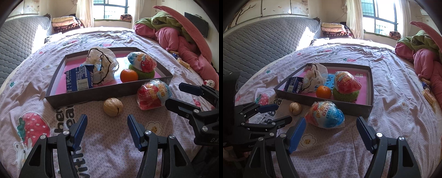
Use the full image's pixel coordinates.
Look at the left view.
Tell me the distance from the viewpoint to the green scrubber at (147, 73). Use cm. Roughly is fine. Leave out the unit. 18
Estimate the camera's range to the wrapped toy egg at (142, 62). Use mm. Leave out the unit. 171
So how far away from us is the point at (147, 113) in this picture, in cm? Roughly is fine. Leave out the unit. 14
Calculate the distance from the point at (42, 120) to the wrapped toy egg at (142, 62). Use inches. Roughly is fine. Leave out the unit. 10
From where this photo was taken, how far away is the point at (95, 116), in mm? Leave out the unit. 141
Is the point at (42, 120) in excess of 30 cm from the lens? No.
